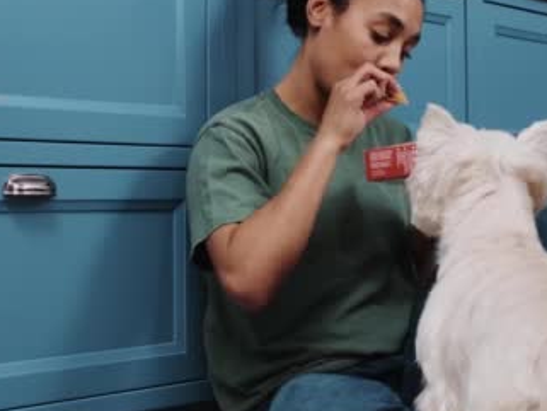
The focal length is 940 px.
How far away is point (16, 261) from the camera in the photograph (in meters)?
1.38

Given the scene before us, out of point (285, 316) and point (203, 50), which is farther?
point (203, 50)

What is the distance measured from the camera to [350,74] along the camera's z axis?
1.42 meters

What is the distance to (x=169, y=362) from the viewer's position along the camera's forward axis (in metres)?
1.56

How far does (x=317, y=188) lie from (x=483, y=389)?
45cm

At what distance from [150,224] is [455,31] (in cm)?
92

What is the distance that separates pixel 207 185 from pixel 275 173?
14cm

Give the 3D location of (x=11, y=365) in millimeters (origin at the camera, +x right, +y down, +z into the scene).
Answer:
(-387, 236, 1382)

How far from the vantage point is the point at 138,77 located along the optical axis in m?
1.52

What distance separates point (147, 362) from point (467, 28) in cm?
109

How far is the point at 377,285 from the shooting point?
1383 millimetres

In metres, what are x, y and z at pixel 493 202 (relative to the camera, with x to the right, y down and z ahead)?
(0.25, 0.00, 1.08)

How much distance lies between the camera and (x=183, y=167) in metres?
1.58

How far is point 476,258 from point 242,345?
1.54 ft

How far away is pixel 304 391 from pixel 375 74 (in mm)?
466

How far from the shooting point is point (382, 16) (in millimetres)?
1406

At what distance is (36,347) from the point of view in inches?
55.4

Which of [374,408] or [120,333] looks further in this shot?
[120,333]

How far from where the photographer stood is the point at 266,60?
1.71 m

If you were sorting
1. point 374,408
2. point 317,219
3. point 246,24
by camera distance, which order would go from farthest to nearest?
point 246,24 > point 317,219 > point 374,408

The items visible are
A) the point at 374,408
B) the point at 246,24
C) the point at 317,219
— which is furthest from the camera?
the point at 246,24

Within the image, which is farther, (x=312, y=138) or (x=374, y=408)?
(x=312, y=138)

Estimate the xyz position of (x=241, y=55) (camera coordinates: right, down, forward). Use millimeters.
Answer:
(-58, -267, 1659)
